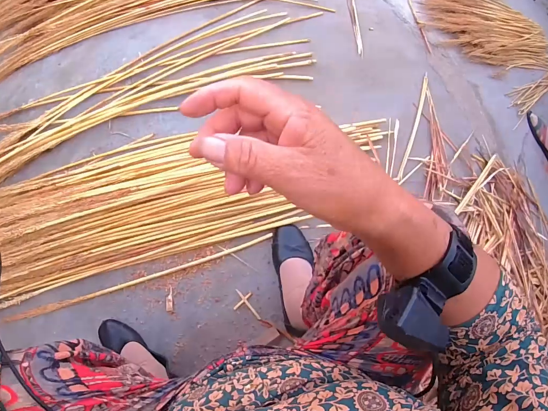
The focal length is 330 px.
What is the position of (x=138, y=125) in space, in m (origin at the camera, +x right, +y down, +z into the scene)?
(-0.291, -0.185, 0.672)

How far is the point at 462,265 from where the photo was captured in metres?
0.204

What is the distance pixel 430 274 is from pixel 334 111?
2.045 feet

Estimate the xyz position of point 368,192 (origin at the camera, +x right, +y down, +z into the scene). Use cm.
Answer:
(5.4, -0.8, 18.2)

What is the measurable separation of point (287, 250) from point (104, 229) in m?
0.375

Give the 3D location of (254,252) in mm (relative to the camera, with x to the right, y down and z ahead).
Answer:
(-40, 98, 689)

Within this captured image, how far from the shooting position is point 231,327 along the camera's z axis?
0.658 metres

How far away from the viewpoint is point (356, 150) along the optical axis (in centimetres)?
18.1

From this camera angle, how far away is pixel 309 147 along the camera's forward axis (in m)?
0.180

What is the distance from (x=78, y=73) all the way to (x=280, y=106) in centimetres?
73.9

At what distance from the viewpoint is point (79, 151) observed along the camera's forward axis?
643 mm

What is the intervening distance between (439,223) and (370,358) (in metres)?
0.201

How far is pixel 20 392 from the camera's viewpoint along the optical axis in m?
0.199

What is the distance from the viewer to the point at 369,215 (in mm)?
186

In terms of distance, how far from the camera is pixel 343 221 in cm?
18.7

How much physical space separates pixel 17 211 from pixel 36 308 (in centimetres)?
23.0

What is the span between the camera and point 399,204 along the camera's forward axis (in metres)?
0.188

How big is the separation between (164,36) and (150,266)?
576 mm
